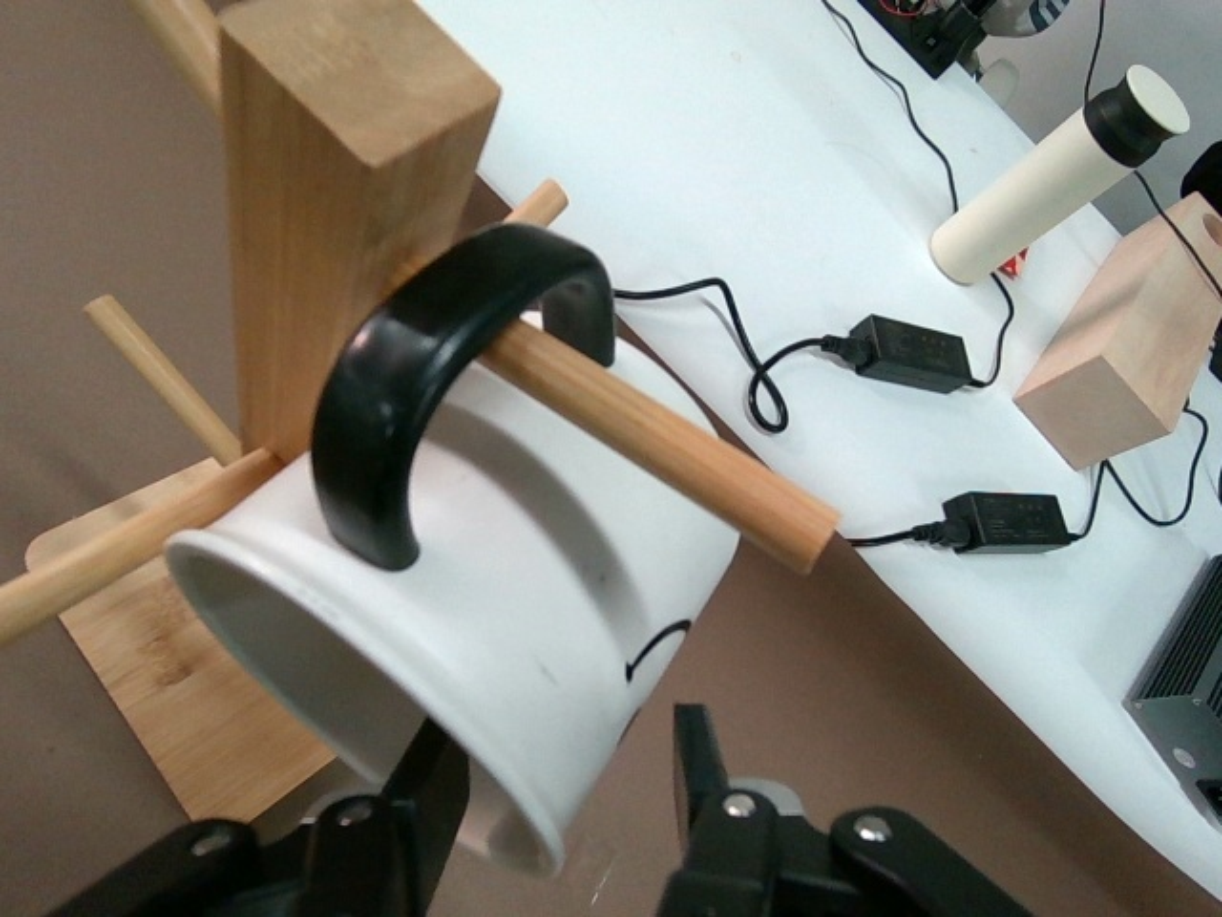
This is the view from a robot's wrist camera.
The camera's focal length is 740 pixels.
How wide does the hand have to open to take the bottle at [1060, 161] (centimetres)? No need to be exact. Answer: 6
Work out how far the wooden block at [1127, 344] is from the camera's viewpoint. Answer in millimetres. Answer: 636
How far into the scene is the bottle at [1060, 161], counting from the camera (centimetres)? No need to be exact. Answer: 61
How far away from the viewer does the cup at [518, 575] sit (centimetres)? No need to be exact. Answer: 12
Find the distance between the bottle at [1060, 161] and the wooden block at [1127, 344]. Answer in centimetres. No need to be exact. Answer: 17
